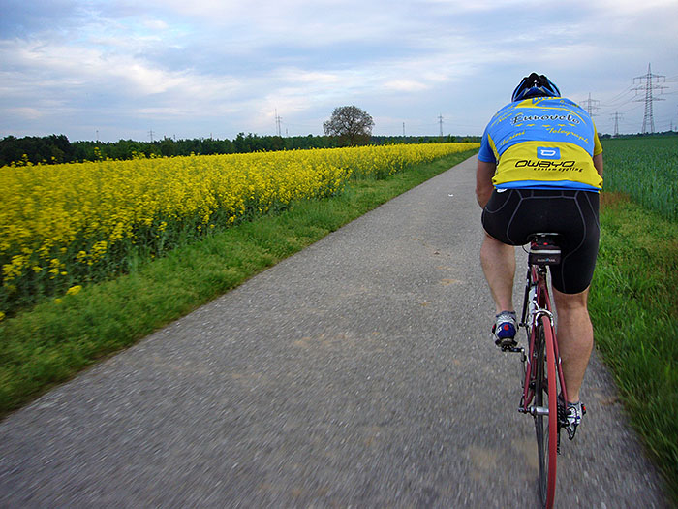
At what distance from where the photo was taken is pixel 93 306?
439cm

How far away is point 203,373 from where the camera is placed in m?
3.46

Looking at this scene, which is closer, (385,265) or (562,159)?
(562,159)

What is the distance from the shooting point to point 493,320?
4379 millimetres

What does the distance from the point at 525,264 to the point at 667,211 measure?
3.89m

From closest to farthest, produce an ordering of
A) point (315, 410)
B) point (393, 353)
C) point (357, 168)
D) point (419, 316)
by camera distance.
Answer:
point (315, 410) → point (393, 353) → point (419, 316) → point (357, 168)

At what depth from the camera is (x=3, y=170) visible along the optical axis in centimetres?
974

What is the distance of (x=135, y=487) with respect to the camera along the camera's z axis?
7.51 ft

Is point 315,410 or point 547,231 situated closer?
point 547,231

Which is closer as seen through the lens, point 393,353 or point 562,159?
point 562,159

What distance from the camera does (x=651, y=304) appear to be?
14.2 ft

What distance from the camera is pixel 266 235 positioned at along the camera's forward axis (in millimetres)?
7648

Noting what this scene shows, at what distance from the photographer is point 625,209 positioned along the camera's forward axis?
32.0 feet

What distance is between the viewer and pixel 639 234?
24.4 feet

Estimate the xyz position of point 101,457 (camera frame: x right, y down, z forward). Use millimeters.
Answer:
(-1191, 1014, 2533)

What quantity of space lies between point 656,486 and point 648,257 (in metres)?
4.58

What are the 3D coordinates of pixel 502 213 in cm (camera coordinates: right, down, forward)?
(73, -18, 227)

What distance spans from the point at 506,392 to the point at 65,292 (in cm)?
440

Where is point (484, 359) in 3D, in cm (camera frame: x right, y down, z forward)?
(104, 74, 359)

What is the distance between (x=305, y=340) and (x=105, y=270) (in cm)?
312

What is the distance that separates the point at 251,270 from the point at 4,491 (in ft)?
13.1

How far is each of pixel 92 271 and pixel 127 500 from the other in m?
4.14

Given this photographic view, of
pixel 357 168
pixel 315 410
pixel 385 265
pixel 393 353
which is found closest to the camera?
pixel 315 410
